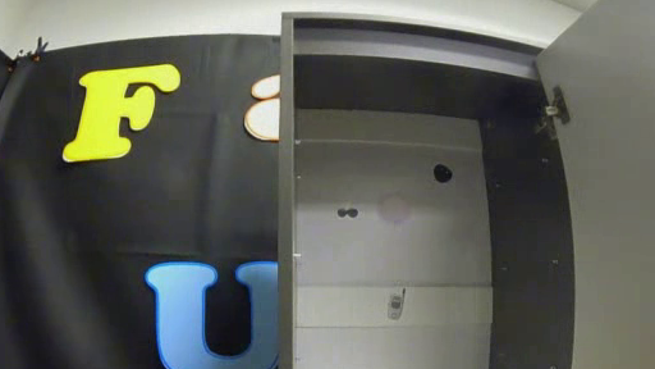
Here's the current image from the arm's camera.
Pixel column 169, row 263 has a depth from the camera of 77.9cm.
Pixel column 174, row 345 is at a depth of 71.3cm.
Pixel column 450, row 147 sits 75.2cm from the camera.
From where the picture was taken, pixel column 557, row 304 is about 45.7cm away.
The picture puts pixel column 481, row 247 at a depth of 68.3cm.
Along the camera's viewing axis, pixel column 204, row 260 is 79.4cm out.
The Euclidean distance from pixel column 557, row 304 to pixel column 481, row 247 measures 23.2cm.
